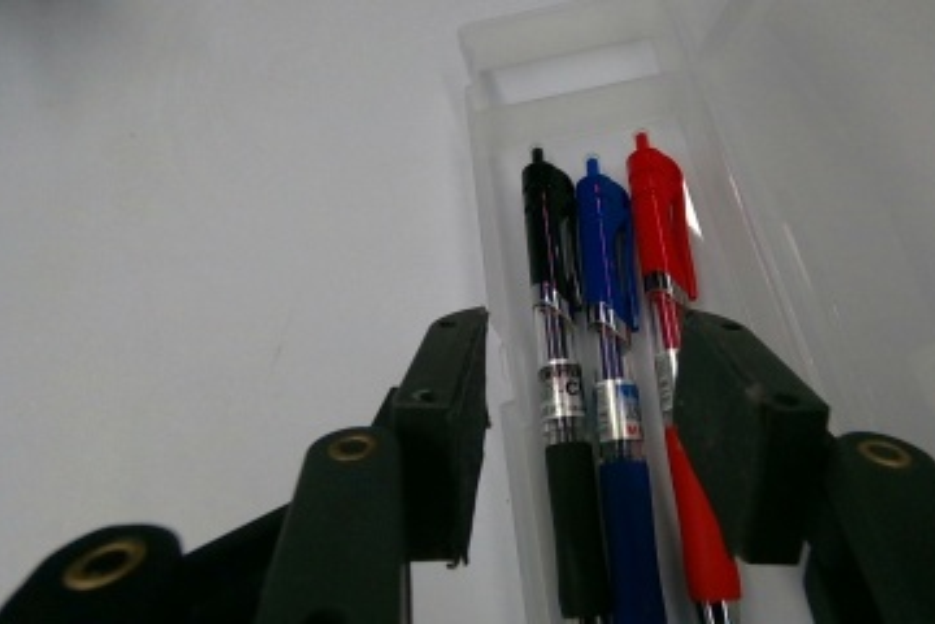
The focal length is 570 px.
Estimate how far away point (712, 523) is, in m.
0.128
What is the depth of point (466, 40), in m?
0.220
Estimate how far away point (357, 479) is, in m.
0.062
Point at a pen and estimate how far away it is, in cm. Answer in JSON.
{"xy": [606, 235], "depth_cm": 16.4}
